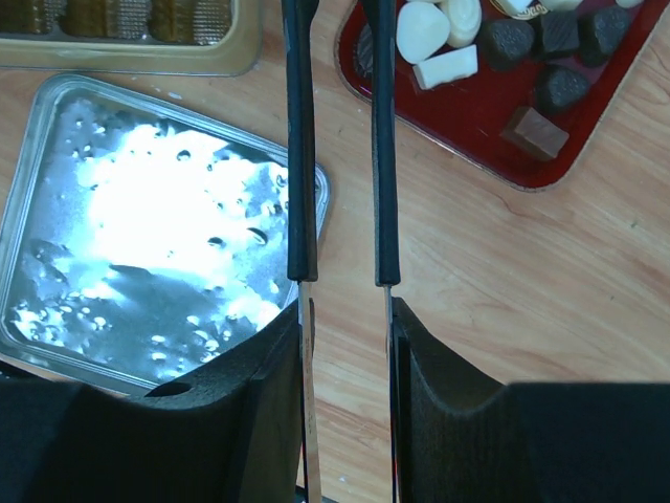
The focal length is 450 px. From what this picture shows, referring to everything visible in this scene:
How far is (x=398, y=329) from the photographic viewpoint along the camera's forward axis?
0.112 m

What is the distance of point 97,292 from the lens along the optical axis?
12.09 inches

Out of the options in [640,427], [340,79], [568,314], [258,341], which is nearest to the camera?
[640,427]

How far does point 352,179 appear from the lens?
29.5cm

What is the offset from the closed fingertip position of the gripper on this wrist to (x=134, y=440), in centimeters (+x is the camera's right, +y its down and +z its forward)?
(-2.4, -0.1, -10.6)

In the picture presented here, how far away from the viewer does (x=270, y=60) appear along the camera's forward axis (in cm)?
28.4

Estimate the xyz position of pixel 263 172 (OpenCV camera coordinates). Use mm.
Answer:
(-45, -51, 293)

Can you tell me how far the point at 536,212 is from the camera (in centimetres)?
29.8

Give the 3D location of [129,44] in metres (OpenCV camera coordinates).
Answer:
(-0.102, -0.103, 0.230)

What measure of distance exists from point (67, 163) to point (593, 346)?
0.377 metres

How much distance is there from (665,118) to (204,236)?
318mm

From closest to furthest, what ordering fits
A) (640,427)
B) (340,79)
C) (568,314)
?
(640,427) → (340,79) → (568,314)

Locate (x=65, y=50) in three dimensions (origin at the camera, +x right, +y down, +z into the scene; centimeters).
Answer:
(-13.7, -10.2, 23.8)

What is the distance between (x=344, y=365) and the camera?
317 mm

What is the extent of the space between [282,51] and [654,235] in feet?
0.926

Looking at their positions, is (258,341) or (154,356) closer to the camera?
(258,341)

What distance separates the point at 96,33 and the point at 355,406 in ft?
0.940

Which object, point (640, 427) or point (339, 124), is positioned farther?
point (339, 124)

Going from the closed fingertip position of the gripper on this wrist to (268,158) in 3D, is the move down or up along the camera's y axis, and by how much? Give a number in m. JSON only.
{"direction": "up", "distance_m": 0.078}

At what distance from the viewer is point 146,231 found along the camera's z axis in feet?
0.985

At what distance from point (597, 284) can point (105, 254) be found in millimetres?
336

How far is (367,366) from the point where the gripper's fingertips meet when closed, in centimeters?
18.0

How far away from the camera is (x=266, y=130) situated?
11.45 inches

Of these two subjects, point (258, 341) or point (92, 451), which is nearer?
point (92, 451)

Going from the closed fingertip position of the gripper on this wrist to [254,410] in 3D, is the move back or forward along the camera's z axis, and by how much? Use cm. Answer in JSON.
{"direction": "back", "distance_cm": 7.6}

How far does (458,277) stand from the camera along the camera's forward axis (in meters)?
0.306
